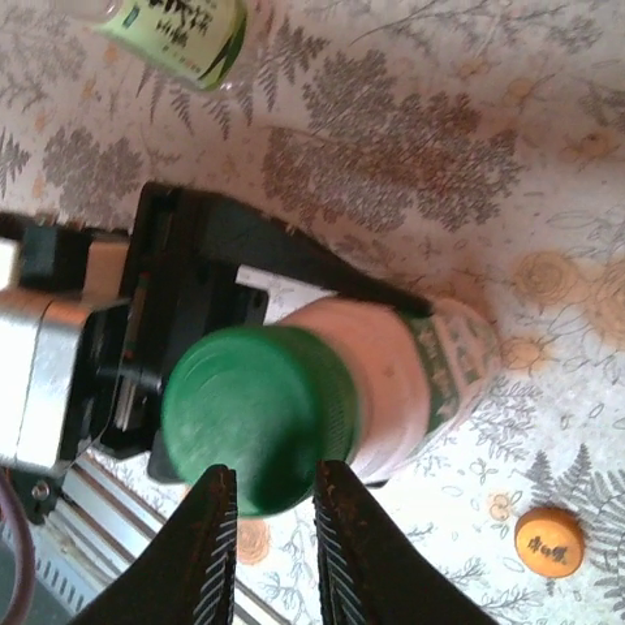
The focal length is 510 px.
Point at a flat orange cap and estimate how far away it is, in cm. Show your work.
Pixel: (550, 543)
Endpoints: (550, 505), (550, 578)
Apparent size = 578 − 505 = 73 px
Physical size ≈ 3.4 cm
Depth = focal length × physical size / apparent size = 510 × 3.4 / 73 = 23.8 cm
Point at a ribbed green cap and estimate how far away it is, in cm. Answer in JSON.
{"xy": [258, 417], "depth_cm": 9.8}
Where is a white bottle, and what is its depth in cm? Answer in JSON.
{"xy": [418, 358], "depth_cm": 13.8}
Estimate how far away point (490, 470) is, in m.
0.265
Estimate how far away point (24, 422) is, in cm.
11.4
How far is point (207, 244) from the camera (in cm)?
16.6
